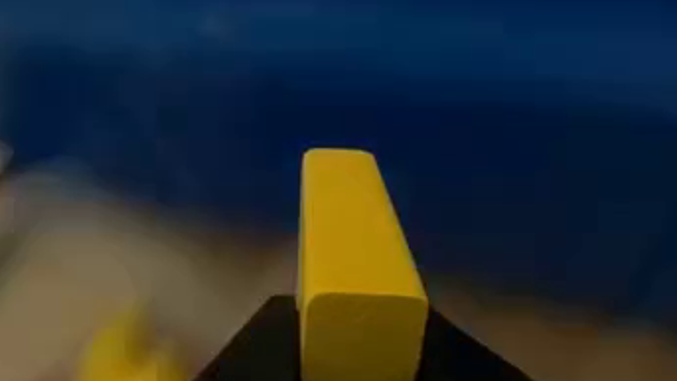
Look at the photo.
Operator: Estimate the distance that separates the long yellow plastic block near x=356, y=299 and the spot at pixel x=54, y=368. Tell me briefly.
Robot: Close to 353 mm.
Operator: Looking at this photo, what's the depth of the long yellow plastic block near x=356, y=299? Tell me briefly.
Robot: 73 mm from the camera.
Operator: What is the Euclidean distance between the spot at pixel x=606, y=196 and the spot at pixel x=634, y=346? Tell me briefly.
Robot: Roughly 167 mm in a straight line.
